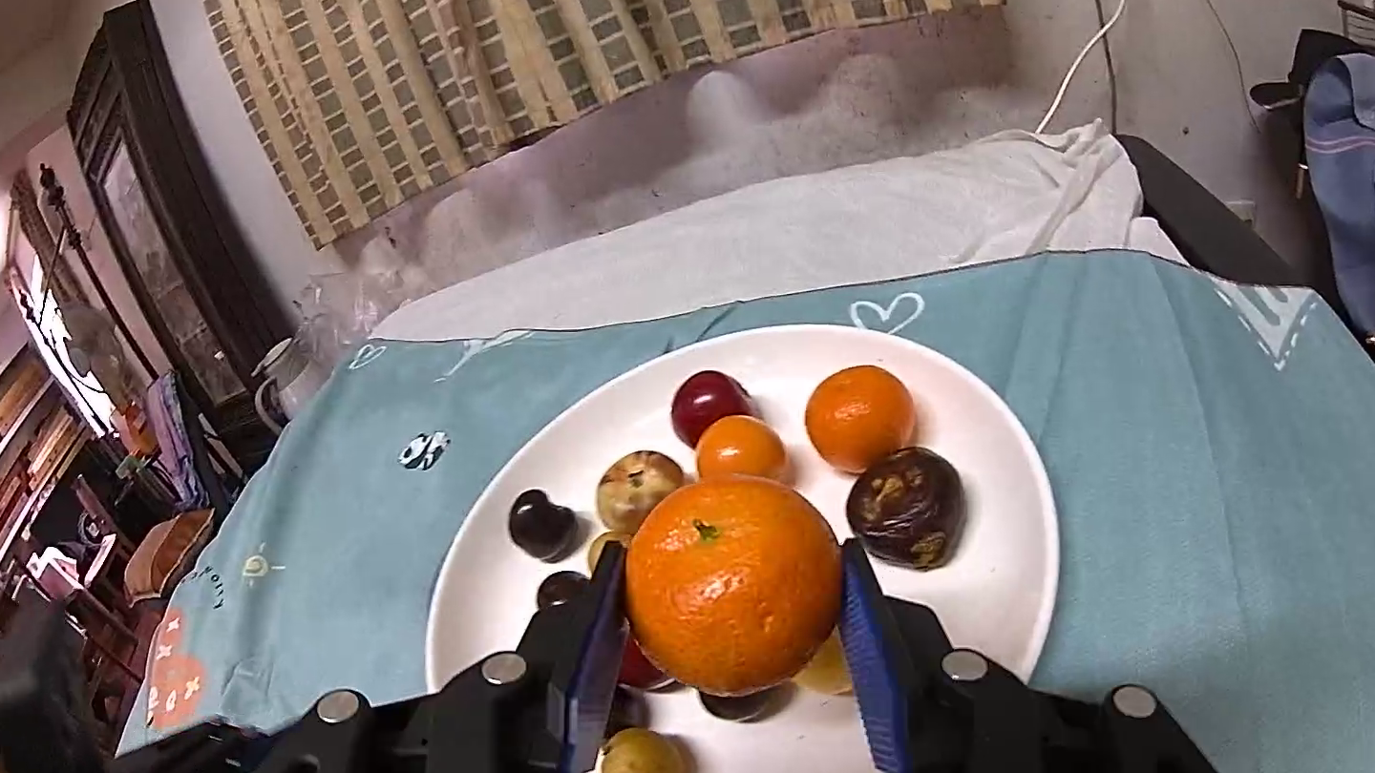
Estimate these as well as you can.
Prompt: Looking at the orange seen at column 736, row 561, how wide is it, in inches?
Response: 1.6

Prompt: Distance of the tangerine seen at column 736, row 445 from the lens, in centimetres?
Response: 24.0

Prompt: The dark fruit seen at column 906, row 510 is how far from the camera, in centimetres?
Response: 19.7

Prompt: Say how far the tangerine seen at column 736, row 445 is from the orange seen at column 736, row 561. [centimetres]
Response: 14.1

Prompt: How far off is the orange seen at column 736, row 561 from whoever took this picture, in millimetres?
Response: 99

